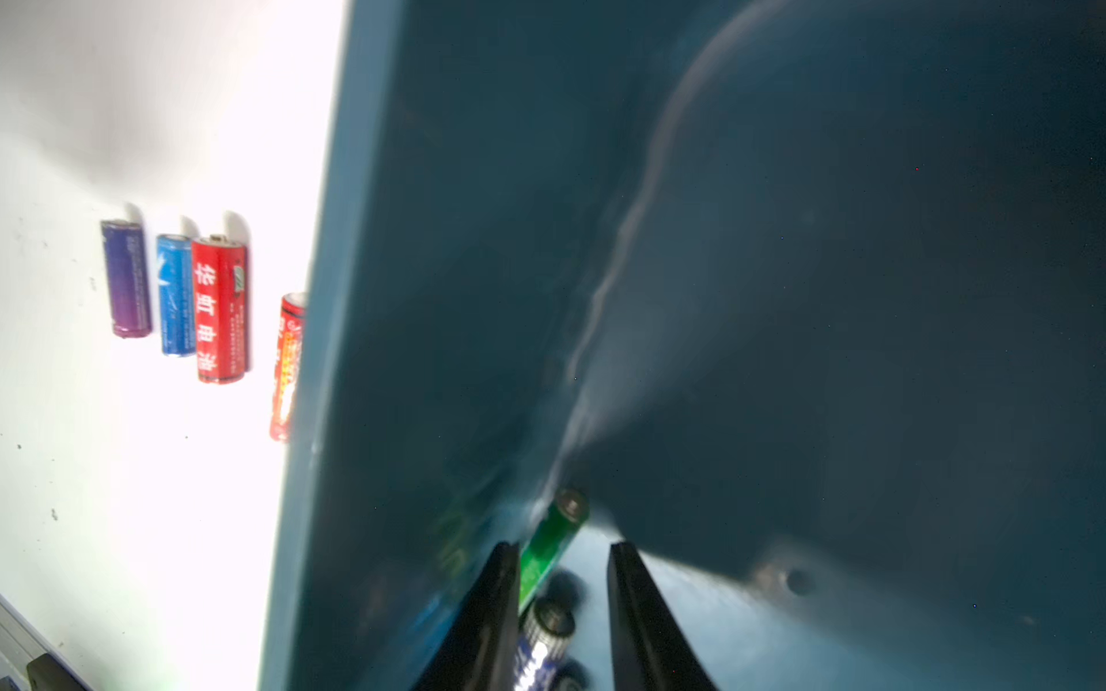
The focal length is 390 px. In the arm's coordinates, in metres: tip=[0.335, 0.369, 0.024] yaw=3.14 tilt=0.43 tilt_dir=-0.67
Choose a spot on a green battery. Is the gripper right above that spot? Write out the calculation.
Green battery: at (566, 516)
Going straight down, the gripper lands at: (562, 548)
Gap right in the picture ≈ 0.001 m
Gap up in the picture ≈ 0.008 m
Picture right, in the arm's axes = (cos(yaw), sin(yaw)) = (cos(3.14), sin(3.14)) = (-1.000, 0.002)
Picture up, in the arm's axes = (-sin(yaw), cos(yaw)) = (-0.002, -1.000)
Move = gap right × picture right + gap up × picture up = 0.001 × (-1.000, 0.002) + 0.008 × (-0.002, -1.000) = (-0.001, -0.008) m
New position = tip + move = (0.335, 0.369) + (-0.001, -0.008) = (0.334, 0.361) m
Length of the move = √((-0.001)² + (-0.008)²) = 0.008 m
Lined up (within 0.02 m)? 0.008 < 0.02, so yes
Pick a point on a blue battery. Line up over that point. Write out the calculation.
Blue battery: at (174, 246)
Going straight down, the gripper lands at: (562, 548)
Gap right in the picture ≈ -0.144 m
Gap up in the picture ≈ 0.073 m
Picture right, in the arm's axes = (cos(yaw), sin(yaw)) = (cos(3.14), sin(3.14)) = (-1.000, 0.002)
Picture up, in the arm's axes = (-sin(yaw), cos(yaw)) = (-0.002, -1.000)
Move = gap right × picture right + gap up × picture up = -0.144 × (-1.000, 0.002) + 0.073 × (-0.002, -1.000) = (0.144, -0.073) m
New position = tip + move = (0.335, 0.369) + (0.144, -0.073) = (0.479, 0.296) m
Length of the move = √(0.144² + (-0.073)²) = 0.161 m
Already lined up (within 0.02 m)? 0.161 ≥ 0.02, so no
